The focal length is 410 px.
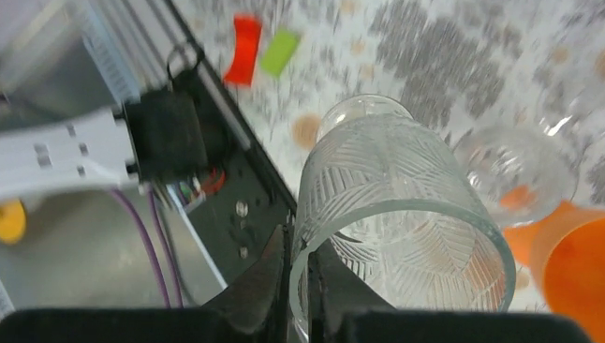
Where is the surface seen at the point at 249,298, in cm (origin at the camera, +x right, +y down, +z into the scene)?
(-1.0, 2.5, 7.9)

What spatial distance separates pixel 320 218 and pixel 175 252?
0.443 m

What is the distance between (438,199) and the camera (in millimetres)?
110

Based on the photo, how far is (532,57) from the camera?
39.0cm

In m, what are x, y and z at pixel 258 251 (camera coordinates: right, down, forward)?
(-0.053, 0.095, 0.478)

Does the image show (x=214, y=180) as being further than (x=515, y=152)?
Yes

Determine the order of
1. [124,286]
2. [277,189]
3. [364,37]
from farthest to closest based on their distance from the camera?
[124,286]
[277,189]
[364,37]

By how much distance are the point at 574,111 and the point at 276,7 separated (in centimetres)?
32.5

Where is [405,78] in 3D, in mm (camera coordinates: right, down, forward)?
(107, -97, 426)

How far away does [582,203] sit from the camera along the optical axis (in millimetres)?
383

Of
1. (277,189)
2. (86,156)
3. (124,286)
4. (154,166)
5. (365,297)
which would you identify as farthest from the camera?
(124,286)

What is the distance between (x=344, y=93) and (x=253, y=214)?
173mm

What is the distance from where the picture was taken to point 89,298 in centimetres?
56.0

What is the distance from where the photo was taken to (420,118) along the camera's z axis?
0.423m

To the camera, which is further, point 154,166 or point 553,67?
point 553,67

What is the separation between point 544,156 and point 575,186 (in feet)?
0.128

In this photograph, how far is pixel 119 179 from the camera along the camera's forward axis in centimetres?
33.7

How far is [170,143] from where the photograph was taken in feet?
1.180

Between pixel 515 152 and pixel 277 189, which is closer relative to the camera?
pixel 515 152

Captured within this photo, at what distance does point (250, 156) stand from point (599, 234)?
34.1 cm

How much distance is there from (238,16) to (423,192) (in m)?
0.398

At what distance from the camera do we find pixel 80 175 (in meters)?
0.325

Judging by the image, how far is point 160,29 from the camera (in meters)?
0.509
